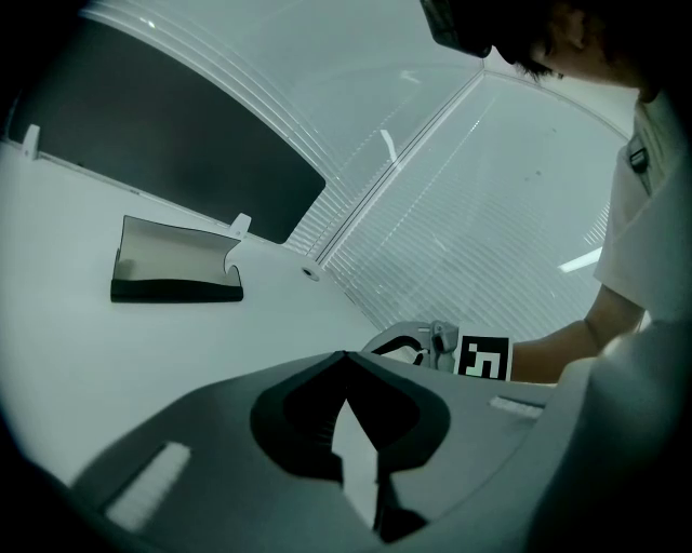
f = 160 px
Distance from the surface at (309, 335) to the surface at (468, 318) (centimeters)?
Just about 43.6 centimetres.

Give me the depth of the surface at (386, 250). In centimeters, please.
Maybe 56.0 centimetres.

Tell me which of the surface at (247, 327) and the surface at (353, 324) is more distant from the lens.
That's the surface at (353, 324).

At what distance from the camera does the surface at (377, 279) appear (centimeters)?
I'd say 55.7 centimetres.

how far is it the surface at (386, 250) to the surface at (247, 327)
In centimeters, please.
About 48.4 centimetres, straight-line.

